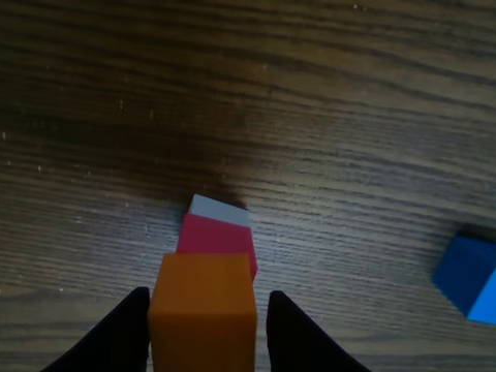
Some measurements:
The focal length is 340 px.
What is the up/down distance the TCP must travel in the tool frame to align with the red cube at column 216, row 238? In metres, please. 0.006 up
how far sideways is the blue cube at column 489, row 281 from the tool tip
In metres, please. 0.111 right
Which one are the fingertips closer to: the orange cube at column 202, row 315 or the pale cube at column 220, row 210? orange cube
How far across, left or right, is the red cube at column 216, row 238 from the jaws? In metres, please. 0.002 right
How far away along the pointing direction is the blue cube at column 489, row 281 from the gripper fingertips? In metres, please. Digits only. 0.038
gripper pushed 0.01 meters where it points... still short of the red cube at column 216, row 238? Yes.
